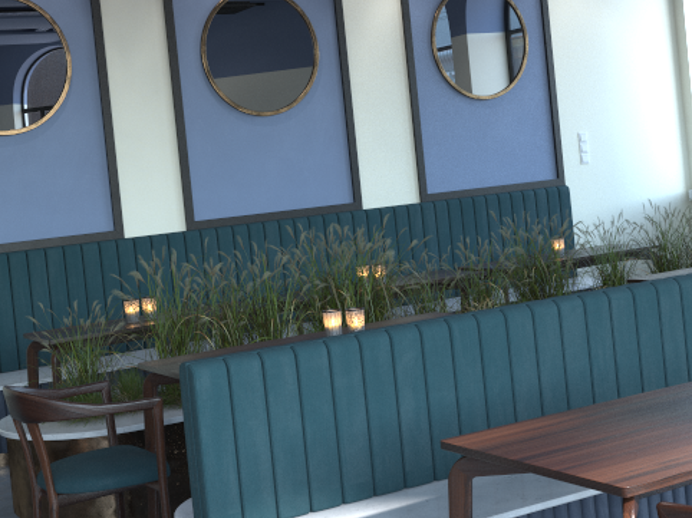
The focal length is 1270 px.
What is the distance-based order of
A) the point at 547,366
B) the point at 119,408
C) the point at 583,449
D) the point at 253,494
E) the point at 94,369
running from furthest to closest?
1. the point at 94,369
2. the point at 119,408
3. the point at 547,366
4. the point at 253,494
5. the point at 583,449

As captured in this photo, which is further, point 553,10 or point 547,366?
point 553,10

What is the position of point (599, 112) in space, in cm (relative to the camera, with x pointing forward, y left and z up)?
(980, -197, 114)

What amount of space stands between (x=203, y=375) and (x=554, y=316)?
4.15 feet

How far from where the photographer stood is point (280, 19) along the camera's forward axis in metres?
8.45

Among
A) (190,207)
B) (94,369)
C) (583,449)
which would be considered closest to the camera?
(583,449)

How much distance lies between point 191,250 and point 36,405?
3.65 metres

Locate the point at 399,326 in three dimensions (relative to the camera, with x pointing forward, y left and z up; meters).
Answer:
(4.01, -0.17, -0.21)

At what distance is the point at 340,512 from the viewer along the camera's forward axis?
3804 millimetres

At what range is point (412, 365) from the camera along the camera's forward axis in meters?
3.98

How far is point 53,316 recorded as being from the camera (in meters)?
7.69

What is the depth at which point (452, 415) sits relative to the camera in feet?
13.3

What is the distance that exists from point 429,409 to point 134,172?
4.40 meters

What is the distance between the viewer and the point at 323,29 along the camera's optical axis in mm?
8623

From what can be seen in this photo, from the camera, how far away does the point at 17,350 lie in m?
7.60

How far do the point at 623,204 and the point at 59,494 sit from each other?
636 cm

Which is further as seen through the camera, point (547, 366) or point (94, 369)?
point (94, 369)

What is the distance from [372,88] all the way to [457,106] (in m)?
0.72

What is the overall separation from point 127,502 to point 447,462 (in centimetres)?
188

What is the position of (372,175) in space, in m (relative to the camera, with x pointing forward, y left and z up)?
(8.83, -0.19, 0.58)

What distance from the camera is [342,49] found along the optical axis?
8.67m

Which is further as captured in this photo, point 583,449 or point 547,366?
point 547,366

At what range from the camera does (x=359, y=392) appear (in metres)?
3.90
